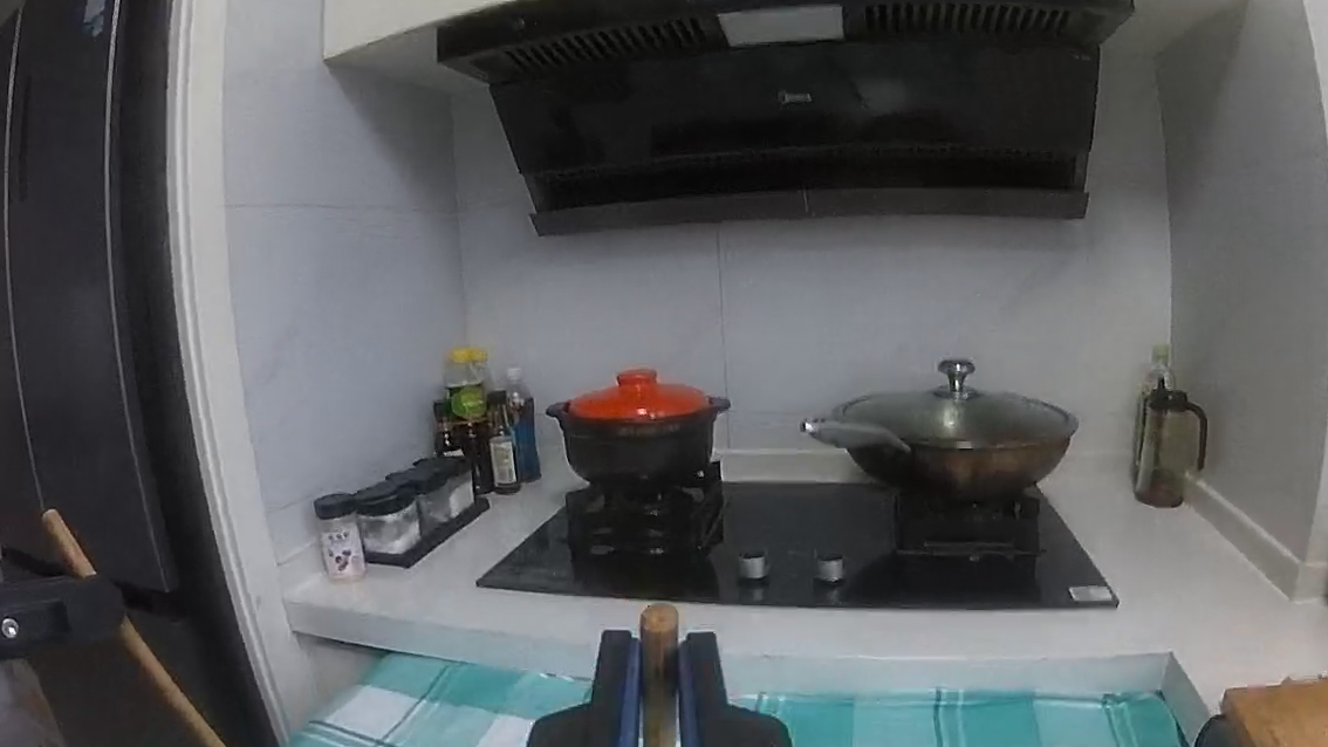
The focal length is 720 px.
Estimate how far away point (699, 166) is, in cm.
100.0
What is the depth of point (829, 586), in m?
0.77
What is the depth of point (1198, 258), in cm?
81.9
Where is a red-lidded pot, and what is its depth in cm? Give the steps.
Position in the image: (643, 429)
Edges: (560, 424), (712, 427)
Span in the image = √((712 - 560)² + (427 - 424)²) = 152 px
True span ≈ 19.7 cm
Distance from the camera = focal length · true span / span in the image = 720 · 19.7 / 152 = 93.3 cm
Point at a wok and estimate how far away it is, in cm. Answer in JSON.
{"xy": [969, 445], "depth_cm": 72.3}
